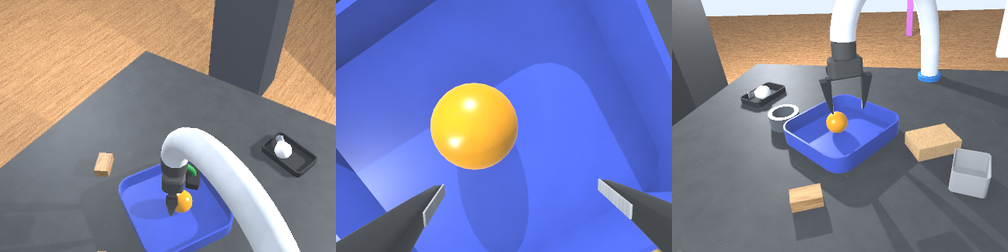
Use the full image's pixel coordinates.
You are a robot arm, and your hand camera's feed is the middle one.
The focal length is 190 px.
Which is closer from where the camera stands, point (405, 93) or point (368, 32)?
point (368, 32)

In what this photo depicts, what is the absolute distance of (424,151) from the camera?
188 millimetres

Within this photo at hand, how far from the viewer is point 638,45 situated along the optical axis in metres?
0.136

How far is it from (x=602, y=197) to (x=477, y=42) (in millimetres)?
197

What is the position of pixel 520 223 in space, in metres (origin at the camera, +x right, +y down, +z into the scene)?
(0.017, 0.104, 0.201)

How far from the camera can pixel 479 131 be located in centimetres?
11.6

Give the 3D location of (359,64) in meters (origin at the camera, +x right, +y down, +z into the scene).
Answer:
(-0.133, -0.057, 0.173)

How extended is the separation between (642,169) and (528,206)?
0.398 ft

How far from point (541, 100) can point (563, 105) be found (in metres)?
0.021

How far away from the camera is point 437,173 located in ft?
0.630

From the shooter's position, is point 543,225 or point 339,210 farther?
point 543,225

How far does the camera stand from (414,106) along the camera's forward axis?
0.180m

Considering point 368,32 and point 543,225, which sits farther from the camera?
point 543,225

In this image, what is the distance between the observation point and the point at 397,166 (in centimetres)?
19.1

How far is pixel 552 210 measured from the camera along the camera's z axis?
198 millimetres

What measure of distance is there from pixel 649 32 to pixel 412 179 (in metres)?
0.232

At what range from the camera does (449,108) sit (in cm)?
12.0
